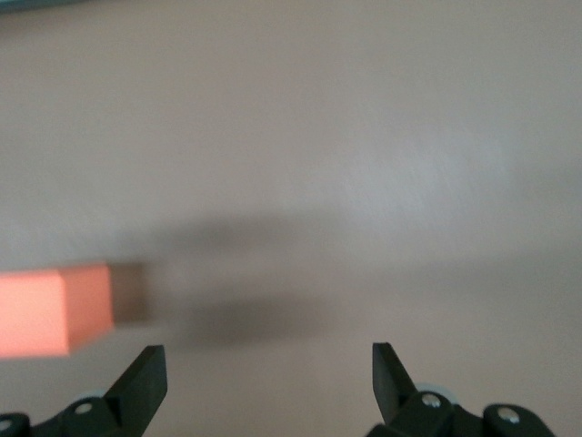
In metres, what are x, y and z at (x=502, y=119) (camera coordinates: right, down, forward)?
(0.182, -0.087, 0.303)

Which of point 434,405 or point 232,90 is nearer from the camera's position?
point 434,405

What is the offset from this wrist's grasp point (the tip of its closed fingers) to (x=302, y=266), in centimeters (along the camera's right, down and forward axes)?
(1.9, -1.9, 15.0)

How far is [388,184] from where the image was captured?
309mm

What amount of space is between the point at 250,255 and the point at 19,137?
0.242 m

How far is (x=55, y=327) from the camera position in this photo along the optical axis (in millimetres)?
262

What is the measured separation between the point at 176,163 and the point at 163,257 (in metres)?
0.086

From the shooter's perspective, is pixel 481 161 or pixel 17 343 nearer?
pixel 17 343

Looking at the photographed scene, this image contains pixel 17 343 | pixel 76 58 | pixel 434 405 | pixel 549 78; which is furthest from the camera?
pixel 76 58

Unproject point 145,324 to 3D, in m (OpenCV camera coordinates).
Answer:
(-0.135, 0.096, 0.322)

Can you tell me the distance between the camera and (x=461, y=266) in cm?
30.7

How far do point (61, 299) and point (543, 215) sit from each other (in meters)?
0.398

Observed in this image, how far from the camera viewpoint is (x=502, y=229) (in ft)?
0.999

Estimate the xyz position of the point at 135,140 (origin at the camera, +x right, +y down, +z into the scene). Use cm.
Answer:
(-14.3, -7.2, 31.9)

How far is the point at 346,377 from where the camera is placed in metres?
0.313

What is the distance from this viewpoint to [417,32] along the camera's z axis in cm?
30.5

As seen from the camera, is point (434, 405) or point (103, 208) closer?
point (434, 405)

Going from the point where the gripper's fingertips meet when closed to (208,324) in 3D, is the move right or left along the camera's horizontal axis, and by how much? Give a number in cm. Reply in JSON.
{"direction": "left", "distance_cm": 6.6}

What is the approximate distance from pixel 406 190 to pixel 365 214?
0.042 m

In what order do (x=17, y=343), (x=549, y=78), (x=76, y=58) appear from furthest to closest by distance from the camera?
(x=76, y=58), (x=549, y=78), (x=17, y=343)

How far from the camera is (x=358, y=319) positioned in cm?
31.2

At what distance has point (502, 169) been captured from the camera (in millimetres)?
304

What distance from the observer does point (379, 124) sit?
308 millimetres

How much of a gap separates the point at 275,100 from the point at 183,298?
0.645 feet

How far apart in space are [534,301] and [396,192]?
0.154 m

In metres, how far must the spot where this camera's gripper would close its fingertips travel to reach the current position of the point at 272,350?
0.163

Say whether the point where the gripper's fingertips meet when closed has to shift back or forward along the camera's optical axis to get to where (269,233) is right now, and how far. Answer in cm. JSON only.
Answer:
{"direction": "forward", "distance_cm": 15.1}
